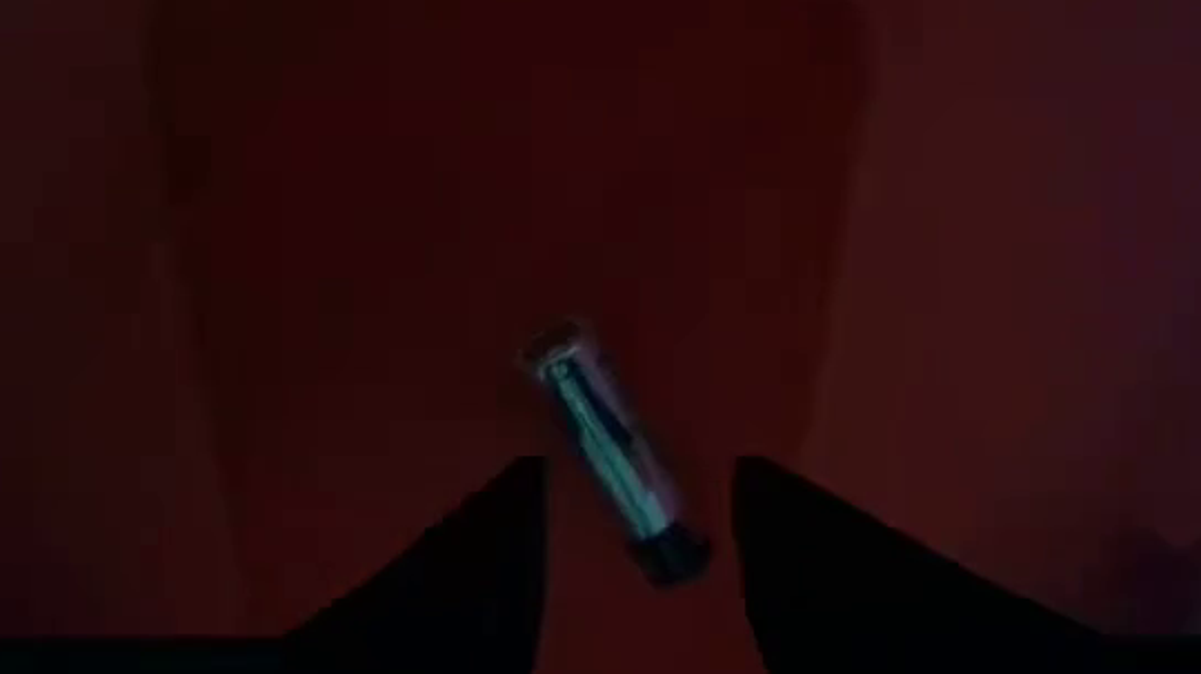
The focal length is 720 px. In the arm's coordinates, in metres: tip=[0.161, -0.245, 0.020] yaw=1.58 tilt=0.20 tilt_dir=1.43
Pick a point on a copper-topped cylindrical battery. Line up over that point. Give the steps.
Copper-topped cylindrical battery: pixel (563, 365)
Spot straight below the gripper: (613, 443)
Error right in the picture ≈ -0.008 m
Error up in the picture ≈ 0.014 m
Picture right, in the arm's axes = (cos(yaw), sin(yaw)) = (cos(1.58), sin(1.58)) = (-0.009, 1.000)
Picture up, in the arm's axes = (-sin(yaw), cos(yaw)) = (-1.000, -0.009)
Move = error right · picture right + error up · picture up = -0.008 · (-0.009, 1.000) + 0.014 · (-1.000, -0.009) = (-0.014, -0.008) m
Goal = tip + move = (0.161, -0.245) + (-0.014, -0.008) = (0.147, -0.253) m
Distance to move = √((-0.014)² + (-0.008)²) = 0.016 m
Lined up already (within 0.02 m)? 0.016 < 0.02, so yes
